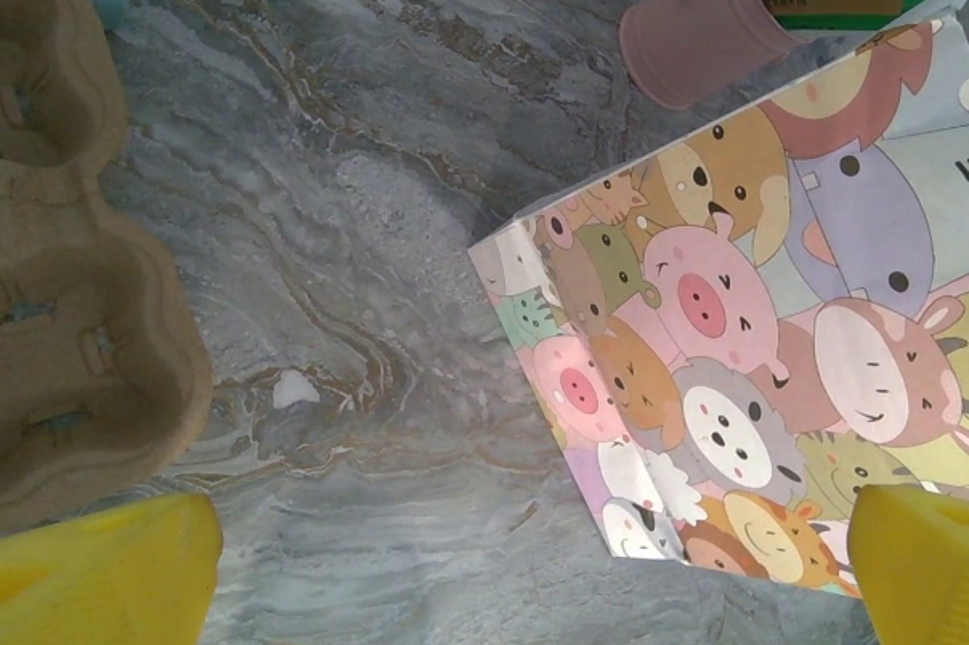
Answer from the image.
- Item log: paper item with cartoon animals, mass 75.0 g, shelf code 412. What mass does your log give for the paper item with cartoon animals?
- The log gives its mass as 75.0 g.
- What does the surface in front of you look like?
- Grey marble with brown veins
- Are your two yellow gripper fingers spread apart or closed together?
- Your yellow gripper fingers are spread apart.
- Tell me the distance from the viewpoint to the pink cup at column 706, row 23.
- roughly 42.8 centimetres
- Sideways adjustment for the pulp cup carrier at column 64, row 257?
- 17.4 centimetres to the left
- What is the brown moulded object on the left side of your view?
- A pulp cup carrier
